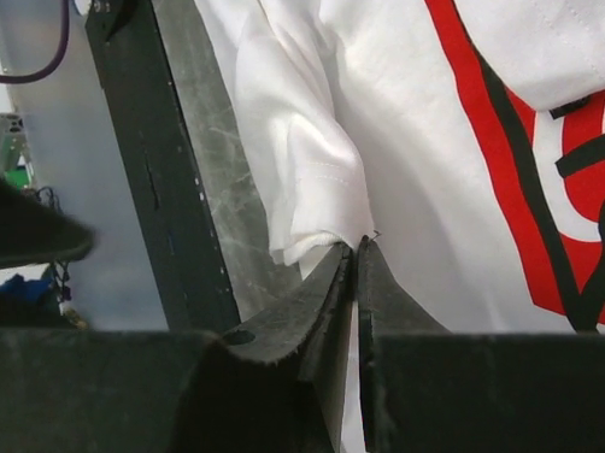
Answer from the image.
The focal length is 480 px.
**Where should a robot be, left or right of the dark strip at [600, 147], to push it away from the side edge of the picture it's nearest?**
Right

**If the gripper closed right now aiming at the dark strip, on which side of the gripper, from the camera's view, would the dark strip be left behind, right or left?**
Right

